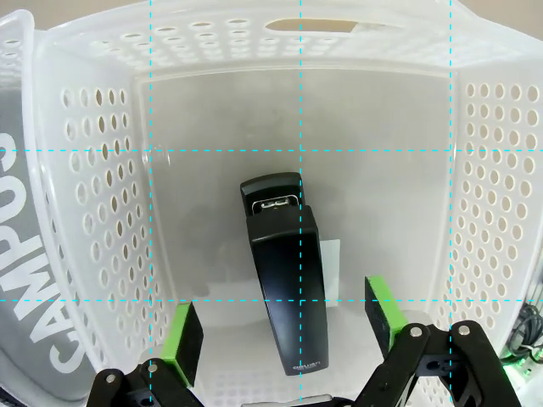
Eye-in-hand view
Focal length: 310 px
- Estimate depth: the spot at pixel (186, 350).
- Approximately 4.3 in
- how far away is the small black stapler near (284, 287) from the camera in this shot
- Approximately 5.5 in
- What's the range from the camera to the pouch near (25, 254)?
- Approximately 5.6 in
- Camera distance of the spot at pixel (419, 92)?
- Approximately 6.5 in
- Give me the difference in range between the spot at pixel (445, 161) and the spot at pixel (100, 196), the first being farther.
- Approximately 2.4 in
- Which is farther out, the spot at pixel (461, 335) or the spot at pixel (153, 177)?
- The spot at pixel (153, 177)
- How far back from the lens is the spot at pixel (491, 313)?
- Approximately 5.8 in
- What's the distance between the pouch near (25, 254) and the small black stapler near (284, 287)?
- Approximately 6.0 in
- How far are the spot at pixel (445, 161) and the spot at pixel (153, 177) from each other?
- Approximately 7.1 in
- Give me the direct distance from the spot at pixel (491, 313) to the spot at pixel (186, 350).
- Approximately 6.9 in
